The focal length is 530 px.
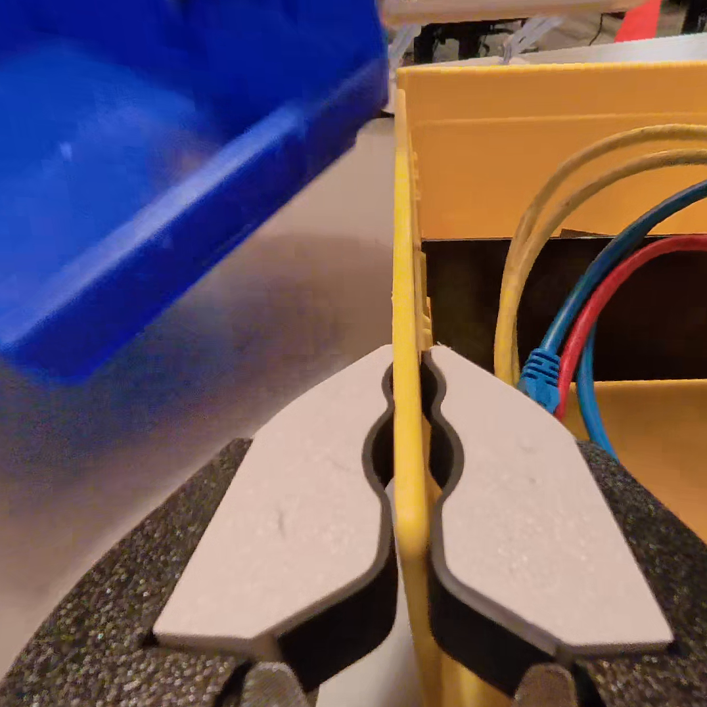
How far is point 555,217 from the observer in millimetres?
182

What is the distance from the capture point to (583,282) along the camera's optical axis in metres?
0.167

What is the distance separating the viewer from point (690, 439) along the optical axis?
0.209 meters

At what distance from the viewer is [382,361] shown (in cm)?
11.7

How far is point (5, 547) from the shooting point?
0.688 feet

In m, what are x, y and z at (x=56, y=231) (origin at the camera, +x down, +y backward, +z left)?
(-0.054, -0.273, 0.135)

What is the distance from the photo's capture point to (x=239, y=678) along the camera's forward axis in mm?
59

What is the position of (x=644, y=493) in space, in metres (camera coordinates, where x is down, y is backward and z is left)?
(0.022, -0.077, -0.046)

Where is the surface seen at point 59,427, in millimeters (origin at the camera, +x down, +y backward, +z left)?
(37, -257, 131)

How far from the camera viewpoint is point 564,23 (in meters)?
4.125

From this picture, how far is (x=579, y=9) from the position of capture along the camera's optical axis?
0.492 m

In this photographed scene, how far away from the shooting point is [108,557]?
7.5cm

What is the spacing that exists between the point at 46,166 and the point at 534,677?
0.336 m
